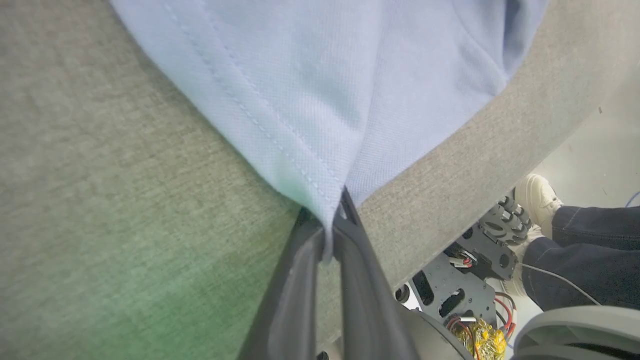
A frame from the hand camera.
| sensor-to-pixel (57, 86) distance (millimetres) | 65 |
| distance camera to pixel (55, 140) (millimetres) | 66 |
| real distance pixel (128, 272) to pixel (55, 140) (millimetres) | 45 |
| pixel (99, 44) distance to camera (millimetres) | 68 |
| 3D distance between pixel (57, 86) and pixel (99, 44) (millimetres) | 16 |
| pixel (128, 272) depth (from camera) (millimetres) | 77 |
